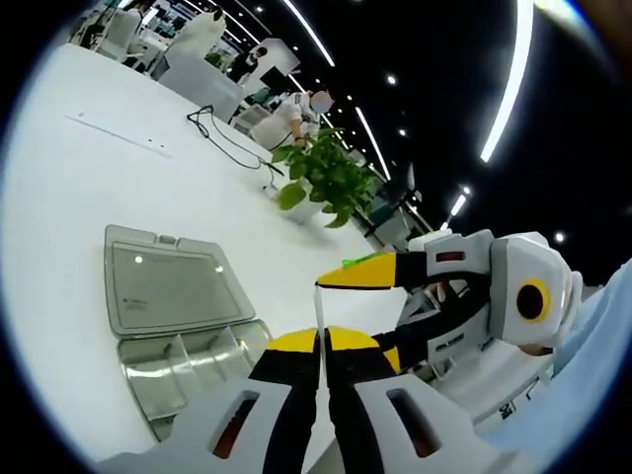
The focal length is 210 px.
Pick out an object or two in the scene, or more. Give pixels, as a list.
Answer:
- divider [318, 309]

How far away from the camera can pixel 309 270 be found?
0.522 metres

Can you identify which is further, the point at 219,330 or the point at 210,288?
the point at 210,288

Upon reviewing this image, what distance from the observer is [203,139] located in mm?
540

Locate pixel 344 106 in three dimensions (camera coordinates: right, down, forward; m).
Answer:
(0.620, -3.471, 4.784)

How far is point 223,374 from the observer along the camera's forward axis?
16.5cm

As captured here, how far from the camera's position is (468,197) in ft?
11.671

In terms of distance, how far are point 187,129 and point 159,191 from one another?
1.180ft

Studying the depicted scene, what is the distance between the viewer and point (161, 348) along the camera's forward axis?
0.120 metres

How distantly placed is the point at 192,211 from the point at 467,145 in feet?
13.226

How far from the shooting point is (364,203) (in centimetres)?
65.6

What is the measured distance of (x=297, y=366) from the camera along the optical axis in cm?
6.9

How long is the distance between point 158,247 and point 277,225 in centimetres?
38.1

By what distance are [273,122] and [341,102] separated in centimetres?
429.2

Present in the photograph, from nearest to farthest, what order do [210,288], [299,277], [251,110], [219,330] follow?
[219,330], [210,288], [299,277], [251,110]

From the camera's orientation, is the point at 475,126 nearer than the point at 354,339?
No

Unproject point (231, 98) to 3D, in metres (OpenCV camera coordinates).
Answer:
(-0.474, -0.731, 0.856)

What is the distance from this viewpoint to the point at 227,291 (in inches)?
9.00
